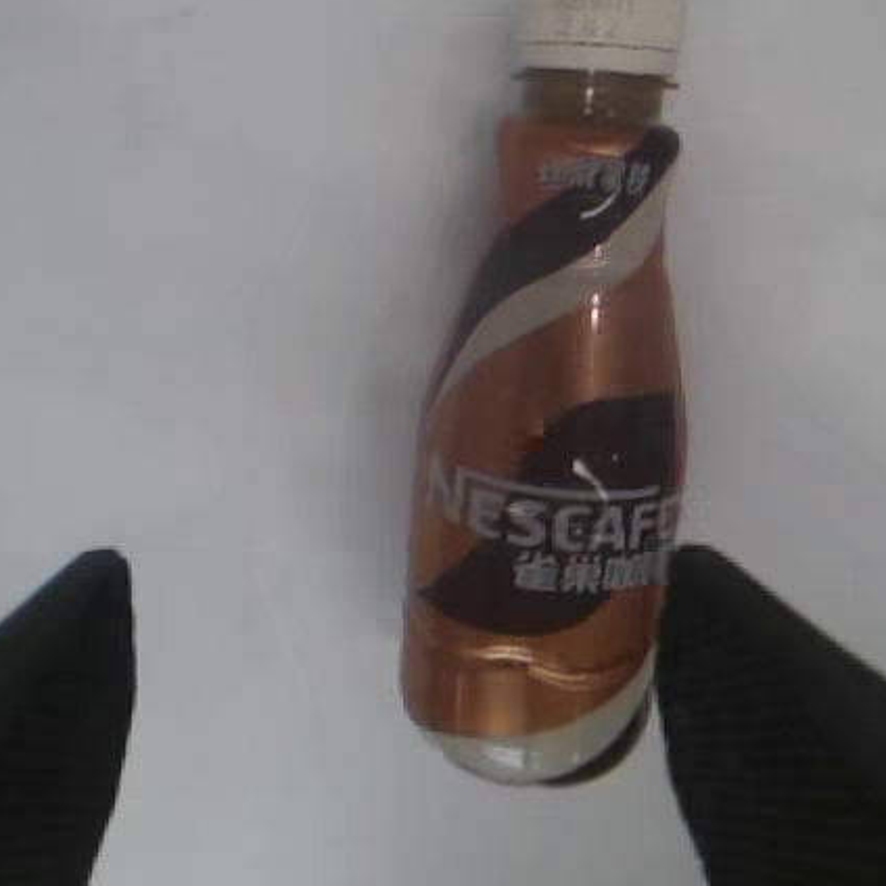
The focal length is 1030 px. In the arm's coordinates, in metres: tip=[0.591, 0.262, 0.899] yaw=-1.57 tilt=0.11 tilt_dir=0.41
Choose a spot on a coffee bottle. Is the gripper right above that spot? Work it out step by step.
Coffee bottle: at (550, 458)
Spot straight below the gripper: (413, 333)
Offset right in the image ≈ 0.028 m
Offset up in the image ≈ -0.011 m
Image right, in the arm's axes = (cos(yaw), sin(yaw)) = (cos(-1.57), sin(-1.57)) = (0.001, -1.000)
Image up, in the arm's axes = (-sin(yaw), cos(yaw)) = (1.000, 0.001)
Move = offset right · image right + offset up · image up = 0.028 · (0.001, -1.000) + (-0.011) · (1.000, 0.001) = (-0.011, -0.028) m
Target = tip + move = (0.591, 0.262) + (-0.011, -0.028) = (0.580, 0.234) m
Distance to move = √((-0.011)² + (-0.028)²) = 0.030 m
Lined up (within 0.02 m)? 0.030 ≥ 0.02, so no
